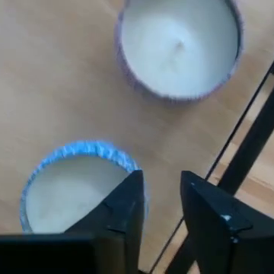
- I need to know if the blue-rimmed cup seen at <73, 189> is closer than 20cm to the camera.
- Yes.
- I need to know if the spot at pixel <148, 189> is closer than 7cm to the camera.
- No.
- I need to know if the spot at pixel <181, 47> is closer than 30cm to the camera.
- Yes.
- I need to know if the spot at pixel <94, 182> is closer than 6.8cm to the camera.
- No.
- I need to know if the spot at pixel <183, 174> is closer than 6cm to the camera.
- No.
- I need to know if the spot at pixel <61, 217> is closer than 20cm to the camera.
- Yes.
